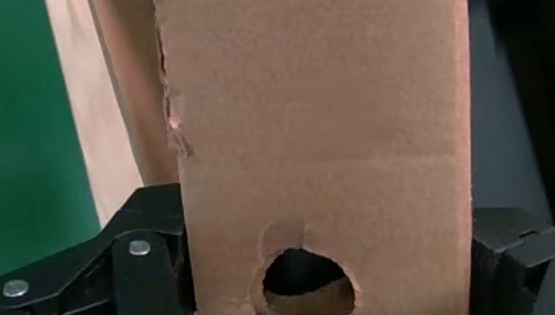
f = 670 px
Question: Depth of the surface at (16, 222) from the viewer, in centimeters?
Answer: 132.8

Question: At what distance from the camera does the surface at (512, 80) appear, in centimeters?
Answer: 55.3

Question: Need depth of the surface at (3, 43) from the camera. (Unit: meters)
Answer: 1.243

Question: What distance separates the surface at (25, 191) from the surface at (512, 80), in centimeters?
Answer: 103.4

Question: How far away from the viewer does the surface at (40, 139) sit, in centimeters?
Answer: 127.7

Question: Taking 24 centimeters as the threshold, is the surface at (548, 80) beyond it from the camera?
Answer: yes

